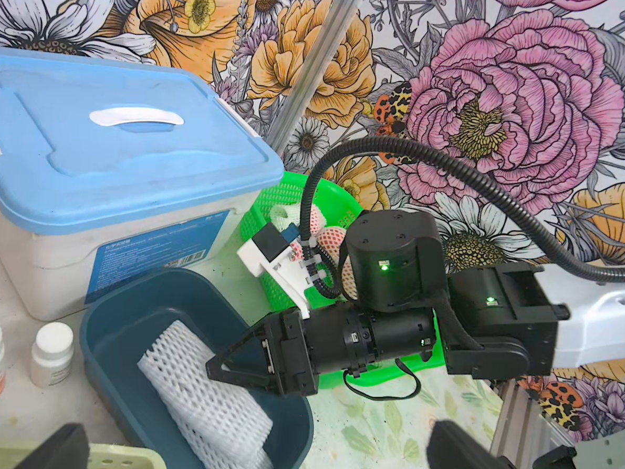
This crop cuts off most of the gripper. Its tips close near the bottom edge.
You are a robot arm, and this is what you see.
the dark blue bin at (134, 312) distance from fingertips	36 cm.
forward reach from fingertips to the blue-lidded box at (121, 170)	26 cm.
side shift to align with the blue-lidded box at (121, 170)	Left: 13 cm.
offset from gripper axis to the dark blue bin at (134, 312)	Left: 15 cm and down: 17 cm.
